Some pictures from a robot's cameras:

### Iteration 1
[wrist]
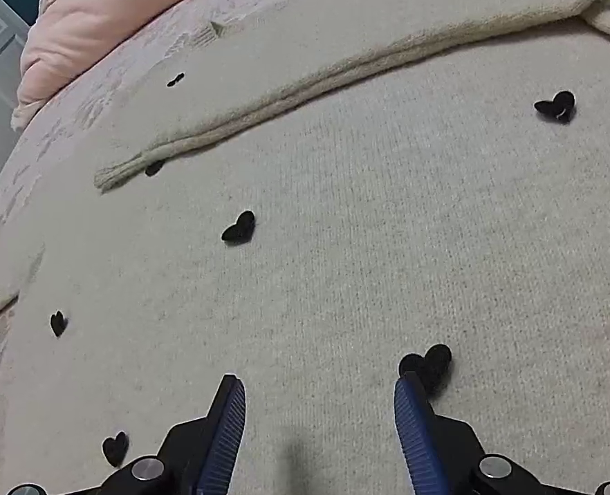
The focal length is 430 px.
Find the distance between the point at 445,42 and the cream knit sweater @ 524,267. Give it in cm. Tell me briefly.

roughly 14.9 cm


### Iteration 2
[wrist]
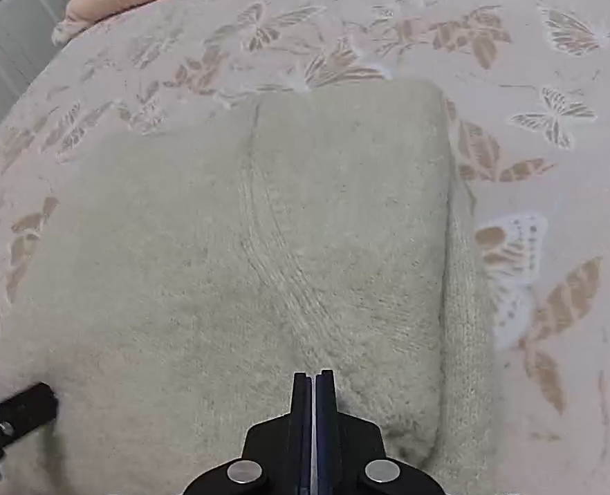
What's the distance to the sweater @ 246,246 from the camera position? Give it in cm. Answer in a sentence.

It's 17.6 cm away.

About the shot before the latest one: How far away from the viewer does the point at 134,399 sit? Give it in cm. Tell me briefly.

18.9 cm from the camera.

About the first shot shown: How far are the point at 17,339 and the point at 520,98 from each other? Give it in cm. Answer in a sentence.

The distance is about 38.5 cm.

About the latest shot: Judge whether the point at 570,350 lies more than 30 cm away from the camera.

No.

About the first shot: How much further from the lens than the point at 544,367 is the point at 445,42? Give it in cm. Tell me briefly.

Roughly 10.4 cm.

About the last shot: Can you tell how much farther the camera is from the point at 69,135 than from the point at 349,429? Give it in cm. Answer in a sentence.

I'd say 37.2 cm.

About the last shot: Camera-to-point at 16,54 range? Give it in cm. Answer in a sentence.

It's 122.8 cm away.

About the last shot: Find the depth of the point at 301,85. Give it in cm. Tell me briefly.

35.7 cm, roughly.

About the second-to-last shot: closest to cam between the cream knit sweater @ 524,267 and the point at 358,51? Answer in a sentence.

Pretty sure it's the cream knit sweater @ 524,267.

